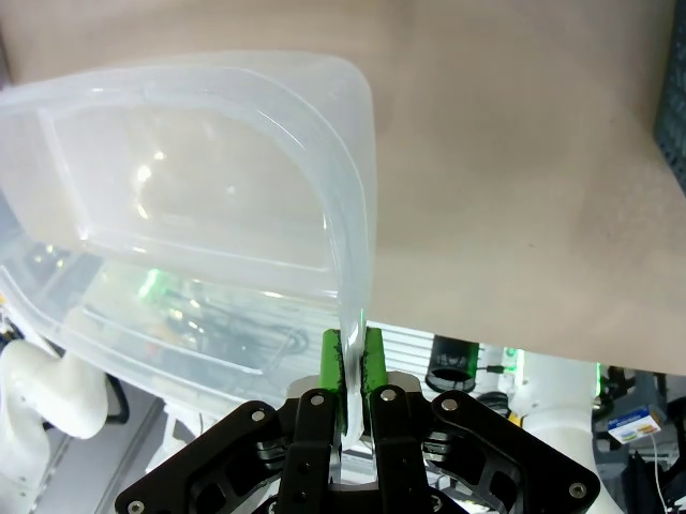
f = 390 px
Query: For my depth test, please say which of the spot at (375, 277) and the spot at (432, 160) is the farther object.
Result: spot at (375, 277)
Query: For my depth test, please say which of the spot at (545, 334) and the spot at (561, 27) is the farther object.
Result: spot at (545, 334)
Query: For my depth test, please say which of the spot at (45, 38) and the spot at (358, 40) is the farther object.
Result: spot at (45, 38)
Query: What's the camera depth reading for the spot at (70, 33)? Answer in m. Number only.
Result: 0.271
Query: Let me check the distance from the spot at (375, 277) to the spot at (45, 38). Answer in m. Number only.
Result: 0.454
